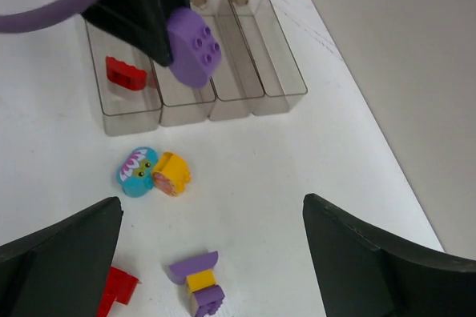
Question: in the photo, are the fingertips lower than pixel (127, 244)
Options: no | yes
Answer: no

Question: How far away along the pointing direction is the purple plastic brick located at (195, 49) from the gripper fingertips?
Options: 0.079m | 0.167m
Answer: 0.167m

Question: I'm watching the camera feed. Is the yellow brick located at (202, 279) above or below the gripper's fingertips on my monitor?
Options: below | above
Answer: below

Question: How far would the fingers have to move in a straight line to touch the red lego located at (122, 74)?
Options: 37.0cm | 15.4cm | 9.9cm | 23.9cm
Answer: 37.0cm

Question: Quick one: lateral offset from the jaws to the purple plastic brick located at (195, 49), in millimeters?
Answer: Left by 18mm

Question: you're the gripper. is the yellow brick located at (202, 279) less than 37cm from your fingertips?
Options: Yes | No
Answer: Yes

